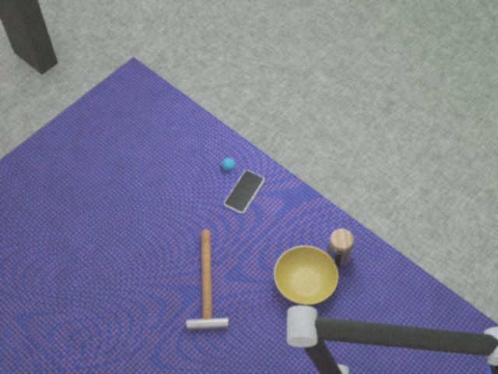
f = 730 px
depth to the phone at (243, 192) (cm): 217
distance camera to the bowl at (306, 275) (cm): 203
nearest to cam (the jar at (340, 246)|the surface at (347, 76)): jar at (340, 246)
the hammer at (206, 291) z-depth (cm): 198
